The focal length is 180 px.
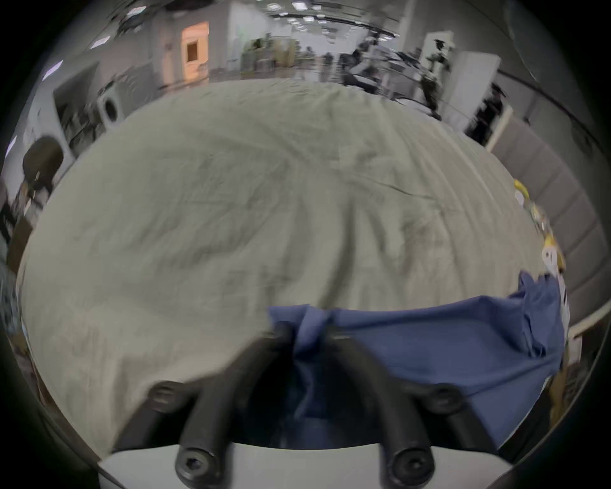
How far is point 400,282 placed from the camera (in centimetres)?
12.4

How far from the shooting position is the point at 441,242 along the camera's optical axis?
0.495 feet

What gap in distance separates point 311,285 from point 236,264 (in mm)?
54

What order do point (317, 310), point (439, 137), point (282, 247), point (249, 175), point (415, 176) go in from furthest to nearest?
point (439, 137) → point (415, 176) → point (249, 175) → point (282, 247) → point (317, 310)

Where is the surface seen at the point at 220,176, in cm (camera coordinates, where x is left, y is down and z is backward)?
(8.8, -7.1, -16.6)

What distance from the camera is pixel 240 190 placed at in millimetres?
156

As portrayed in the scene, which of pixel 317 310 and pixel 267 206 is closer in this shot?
pixel 317 310

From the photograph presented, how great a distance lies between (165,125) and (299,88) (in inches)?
15.88

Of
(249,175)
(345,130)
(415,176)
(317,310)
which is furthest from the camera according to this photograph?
(345,130)

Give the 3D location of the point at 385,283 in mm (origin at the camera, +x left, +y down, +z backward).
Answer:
(-58, 28, -123)

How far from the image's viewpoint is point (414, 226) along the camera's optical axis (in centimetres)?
15.6

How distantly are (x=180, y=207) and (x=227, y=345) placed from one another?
130 millimetres

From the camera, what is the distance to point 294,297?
111 millimetres

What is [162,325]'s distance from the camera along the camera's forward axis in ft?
0.297

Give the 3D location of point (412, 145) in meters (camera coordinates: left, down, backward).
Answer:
(-0.201, -0.187, -0.268)

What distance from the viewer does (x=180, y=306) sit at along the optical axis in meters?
0.100

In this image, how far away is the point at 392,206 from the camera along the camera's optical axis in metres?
0.166

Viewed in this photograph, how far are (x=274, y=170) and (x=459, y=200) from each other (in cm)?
25.9

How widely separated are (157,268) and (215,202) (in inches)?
3.00

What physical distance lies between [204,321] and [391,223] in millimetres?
168

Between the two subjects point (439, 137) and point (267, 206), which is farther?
point (439, 137)

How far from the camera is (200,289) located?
0.353ft

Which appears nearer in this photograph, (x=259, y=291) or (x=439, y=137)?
(x=259, y=291)
